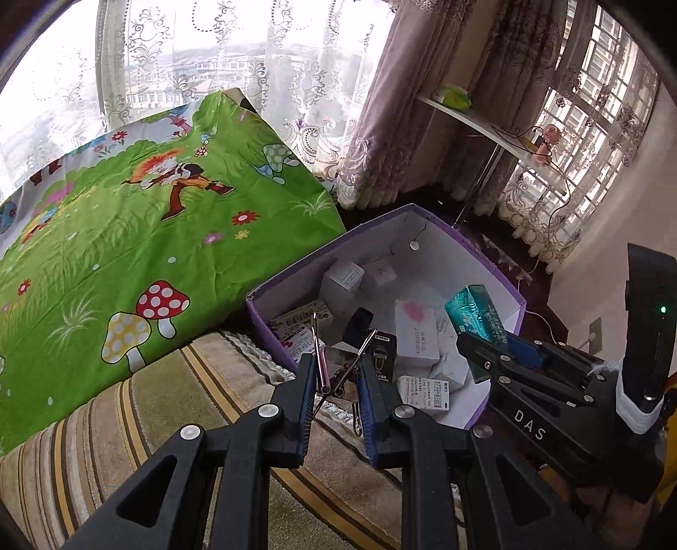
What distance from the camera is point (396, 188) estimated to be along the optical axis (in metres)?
1.232

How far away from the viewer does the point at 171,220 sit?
11.49 inches

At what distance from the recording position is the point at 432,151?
1278 millimetres

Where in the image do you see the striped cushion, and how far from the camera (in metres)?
[126, 423], 0.109 metres

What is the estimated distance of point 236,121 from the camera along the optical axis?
0.360 m

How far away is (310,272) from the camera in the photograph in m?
0.303

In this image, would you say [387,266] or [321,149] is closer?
[387,266]

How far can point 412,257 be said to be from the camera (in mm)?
446

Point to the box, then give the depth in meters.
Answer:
[499,274], 0.337 meters

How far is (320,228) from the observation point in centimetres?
32.0

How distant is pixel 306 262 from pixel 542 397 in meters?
0.251

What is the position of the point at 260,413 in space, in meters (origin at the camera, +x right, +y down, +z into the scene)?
(-0.024, 0.039, 0.076)

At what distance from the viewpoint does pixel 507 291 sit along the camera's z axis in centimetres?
33.2

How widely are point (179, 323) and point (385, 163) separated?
1081 mm

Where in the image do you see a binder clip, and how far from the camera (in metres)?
(323, 375), 0.113 metres

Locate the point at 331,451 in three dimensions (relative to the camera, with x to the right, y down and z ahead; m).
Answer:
(-0.001, 0.086, 0.122)

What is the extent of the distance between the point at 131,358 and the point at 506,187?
189.1 centimetres

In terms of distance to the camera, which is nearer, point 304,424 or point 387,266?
point 304,424

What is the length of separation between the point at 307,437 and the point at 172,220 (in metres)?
0.333

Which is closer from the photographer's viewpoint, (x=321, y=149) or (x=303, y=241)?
(x=303, y=241)
